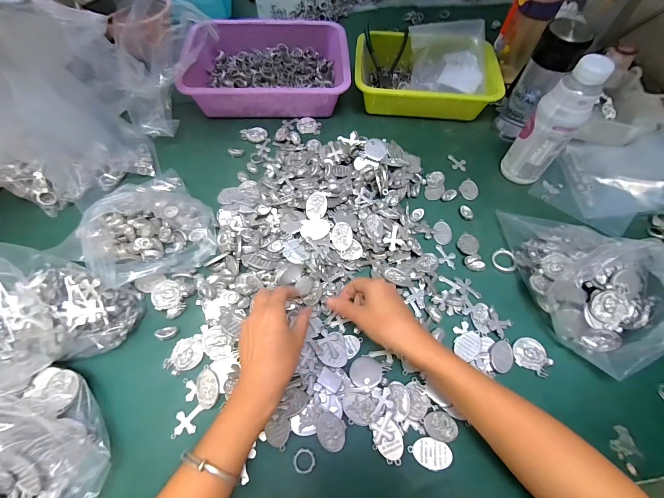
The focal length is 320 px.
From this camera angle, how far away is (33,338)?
35.8 cm

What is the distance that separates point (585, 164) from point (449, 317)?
397 millimetres

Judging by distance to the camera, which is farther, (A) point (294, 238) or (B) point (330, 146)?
(B) point (330, 146)

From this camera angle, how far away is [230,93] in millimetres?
579

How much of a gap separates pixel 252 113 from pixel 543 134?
48.7 centimetres

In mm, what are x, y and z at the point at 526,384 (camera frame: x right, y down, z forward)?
(276, 192, 457)

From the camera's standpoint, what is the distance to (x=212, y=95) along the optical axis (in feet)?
1.881

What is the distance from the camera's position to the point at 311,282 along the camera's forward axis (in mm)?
434

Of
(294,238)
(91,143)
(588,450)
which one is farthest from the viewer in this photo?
(91,143)

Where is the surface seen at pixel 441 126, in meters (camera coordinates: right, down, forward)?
(0.213, -0.239, 0.625)

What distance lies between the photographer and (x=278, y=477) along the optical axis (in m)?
0.341

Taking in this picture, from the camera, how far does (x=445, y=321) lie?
433mm

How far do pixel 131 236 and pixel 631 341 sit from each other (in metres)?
0.681

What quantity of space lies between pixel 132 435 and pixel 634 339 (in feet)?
2.037

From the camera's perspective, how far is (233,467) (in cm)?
28.4

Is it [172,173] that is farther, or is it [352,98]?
[352,98]

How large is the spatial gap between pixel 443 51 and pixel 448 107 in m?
0.130

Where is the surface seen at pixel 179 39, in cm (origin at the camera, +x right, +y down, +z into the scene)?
(-24.6, -33.8, 51.4)

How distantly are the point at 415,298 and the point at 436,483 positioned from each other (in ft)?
0.685

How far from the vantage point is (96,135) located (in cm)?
51.3

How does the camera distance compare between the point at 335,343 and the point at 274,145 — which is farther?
the point at 274,145

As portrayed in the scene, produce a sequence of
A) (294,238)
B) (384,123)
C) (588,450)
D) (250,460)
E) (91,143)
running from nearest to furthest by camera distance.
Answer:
(588,450)
(250,460)
(294,238)
(91,143)
(384,123)

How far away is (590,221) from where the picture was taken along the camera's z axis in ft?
1.714
